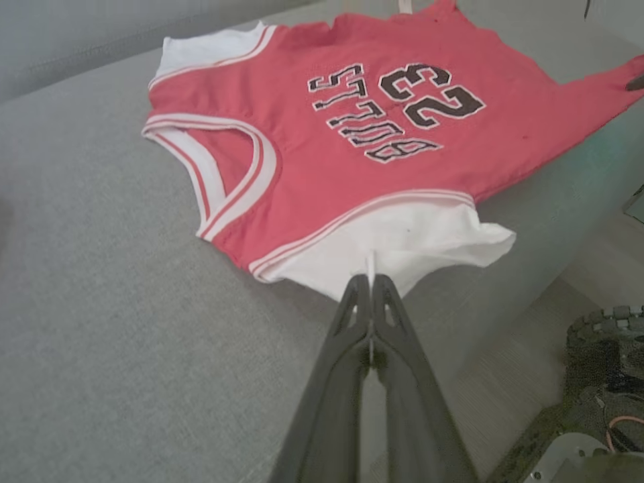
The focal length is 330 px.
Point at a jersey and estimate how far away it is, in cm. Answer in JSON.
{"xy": [347, 128], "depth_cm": 29.9}
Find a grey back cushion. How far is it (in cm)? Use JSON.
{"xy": [39, 39], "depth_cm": 44.5}
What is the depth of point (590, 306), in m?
0.656
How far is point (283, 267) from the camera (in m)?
0.196
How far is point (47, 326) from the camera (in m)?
0.197
